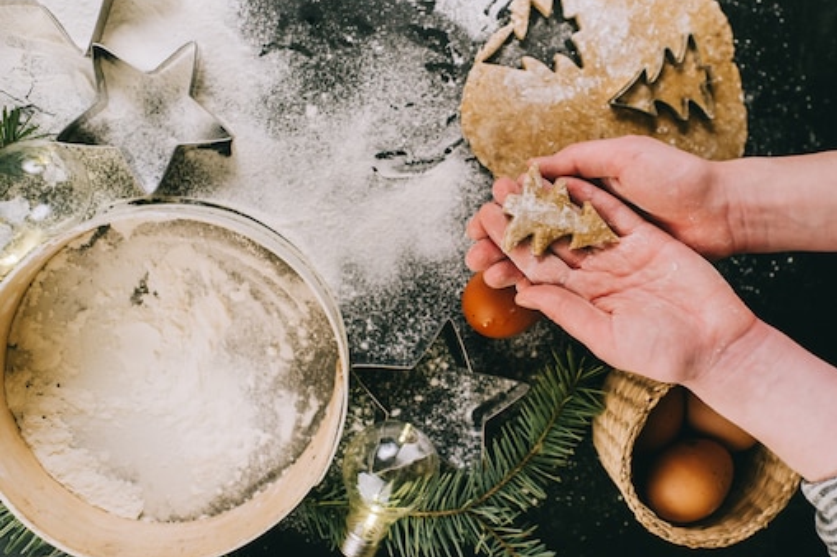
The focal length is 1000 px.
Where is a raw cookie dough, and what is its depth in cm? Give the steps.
Position in the image: (607, 66)
Edge pixels: (465, 86), (732, 46)
Span in the image = √((732 − 465)² + (86 − 46)²) = 270 px
Real span ≈ 19.0 cm
Distance = focal length × real span ÷ span in the image = 1000 × 19.0 ÷ 270 = 70.4 cm
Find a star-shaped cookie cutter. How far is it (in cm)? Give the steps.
Position in the image: (444, 396)
Edge pixels: (353, 368), (496, 416)
Span in the image = √((496 − 353)² + (416 − 368)²) = 151 px
Real span ≈ 10.9 cm
Distance = focal length × real span ÷ span in the image = 1000 × 10.9 ÷ 151 = 72.2 cm
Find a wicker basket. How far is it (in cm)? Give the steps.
Position in the image: (742, 498)
Edge pixels: (598, 414), (768, 523)
Span in the image = √((768 − 598)² + (523 − 414)²) = 202 px
Real span ≈ 12.9 cm
Distance = focal length × real span ÷ span in the image = 1000 × 12.9 ÷ 202 = 63.9 cm
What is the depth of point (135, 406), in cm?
65.1
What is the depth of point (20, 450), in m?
0.627
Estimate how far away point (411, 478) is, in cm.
65.7
